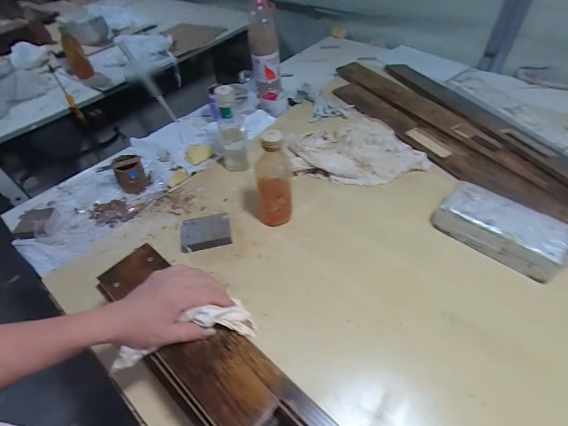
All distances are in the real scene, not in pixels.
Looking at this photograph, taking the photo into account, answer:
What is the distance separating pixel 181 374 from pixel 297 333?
8.00 inches

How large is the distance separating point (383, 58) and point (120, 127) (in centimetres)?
135.3

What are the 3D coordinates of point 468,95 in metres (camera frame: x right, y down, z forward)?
(0.525, -0.335, 0.875)

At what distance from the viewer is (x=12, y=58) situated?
133.2 centimetres

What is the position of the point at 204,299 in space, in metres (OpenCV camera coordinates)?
(-0.098, 0.108, 0.382)

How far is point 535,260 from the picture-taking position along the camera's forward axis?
0.512 m

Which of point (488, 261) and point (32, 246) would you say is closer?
point (488, 261)

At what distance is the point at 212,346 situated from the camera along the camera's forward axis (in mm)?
378

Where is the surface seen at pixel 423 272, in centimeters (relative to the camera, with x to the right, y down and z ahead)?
(24.8, 10.6, 54.7)

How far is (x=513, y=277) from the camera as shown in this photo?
0.535 meters

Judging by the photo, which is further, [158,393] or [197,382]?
[158,393]

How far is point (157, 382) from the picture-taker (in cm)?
45.9

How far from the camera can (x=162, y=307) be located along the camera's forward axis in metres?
0.360

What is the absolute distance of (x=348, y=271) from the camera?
22.44 inches

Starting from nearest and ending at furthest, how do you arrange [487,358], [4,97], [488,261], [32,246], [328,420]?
[328,420] → [487,358] → [488,261] → [32,246] → [4,97]

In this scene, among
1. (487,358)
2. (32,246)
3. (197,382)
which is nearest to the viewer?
(197,382)

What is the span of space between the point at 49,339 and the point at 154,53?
4.201ft

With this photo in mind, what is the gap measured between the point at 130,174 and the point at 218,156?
223mm

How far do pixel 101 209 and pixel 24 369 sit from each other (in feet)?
1.502

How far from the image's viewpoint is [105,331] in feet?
1.152

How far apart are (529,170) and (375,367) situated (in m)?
0.563

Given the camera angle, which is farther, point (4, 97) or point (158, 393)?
point (4, 97)

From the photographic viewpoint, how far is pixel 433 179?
70.7 cm
